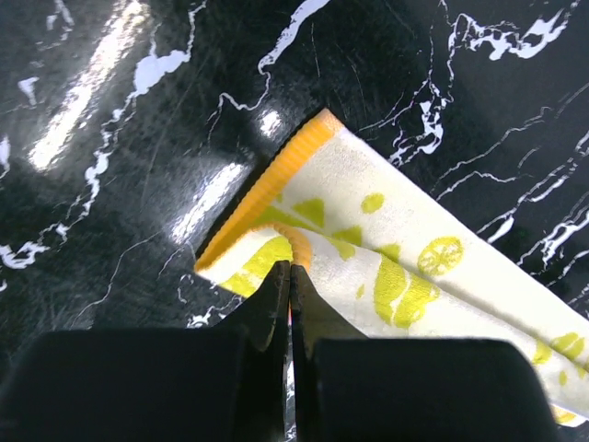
Input: What's the distance to the surface at (131, 225) from the camera position?
Output: approximately 19cm
Input: What is the true 3D distance from the surface at (385, 336) to the surface at (131, 225)?
Output: approximately 19cm
Input: For the log: distance between the surface at (45, 67) and the surface at (223, 20)?
Output: approximately 8cm
Input: How much larger is the depth of the surface at (174, 309) than that of the surface at (321, 309)?
Output: approximately 14cm
